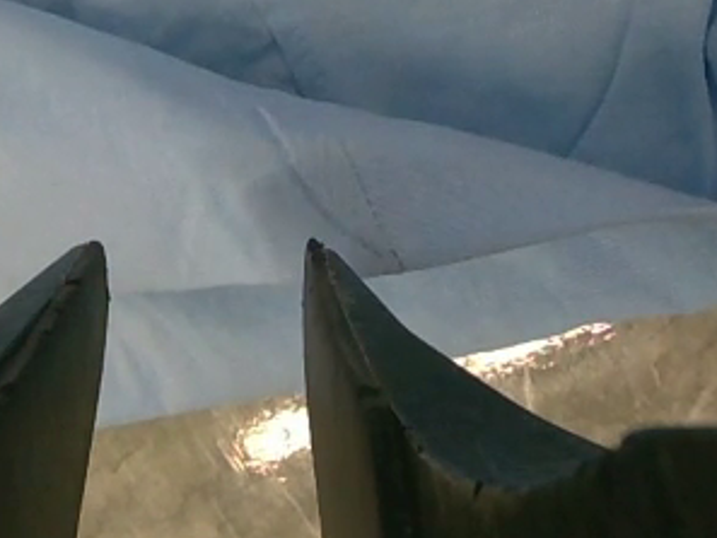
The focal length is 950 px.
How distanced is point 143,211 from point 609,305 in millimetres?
99

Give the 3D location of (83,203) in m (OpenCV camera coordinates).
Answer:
(-0.064, -0.015, 0.214)

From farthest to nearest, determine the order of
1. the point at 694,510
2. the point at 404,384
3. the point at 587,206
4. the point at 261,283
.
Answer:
the point at 261,283, the point at 587,206, the point at 404,384, the point at 694,510

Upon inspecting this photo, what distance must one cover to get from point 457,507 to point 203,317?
0.188 meters

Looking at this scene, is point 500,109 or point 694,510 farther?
point 500,109

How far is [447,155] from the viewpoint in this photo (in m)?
0.185

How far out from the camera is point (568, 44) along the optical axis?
190mm

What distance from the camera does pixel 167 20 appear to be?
0.715 ft

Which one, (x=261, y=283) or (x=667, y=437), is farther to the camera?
(x=261, y=283)

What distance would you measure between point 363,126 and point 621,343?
0.236 feet

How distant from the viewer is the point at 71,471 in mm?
120

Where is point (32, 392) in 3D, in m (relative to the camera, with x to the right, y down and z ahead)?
(-0.034, 0.013, 0.098)

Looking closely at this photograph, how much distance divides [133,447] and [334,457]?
17.9 centimetres

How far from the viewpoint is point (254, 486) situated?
0.258m

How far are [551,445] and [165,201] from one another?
14.1 centimetres

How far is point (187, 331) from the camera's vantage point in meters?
0.237

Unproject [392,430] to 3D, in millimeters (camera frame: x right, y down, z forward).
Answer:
(3, 13, 82)

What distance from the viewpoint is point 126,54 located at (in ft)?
0.679

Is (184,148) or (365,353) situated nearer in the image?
(365,353)

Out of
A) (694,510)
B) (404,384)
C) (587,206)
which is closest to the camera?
(694,510)

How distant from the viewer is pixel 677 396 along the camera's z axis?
0.210 m

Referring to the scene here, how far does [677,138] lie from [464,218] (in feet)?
0.134

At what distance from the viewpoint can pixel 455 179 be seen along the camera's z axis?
0.186 m
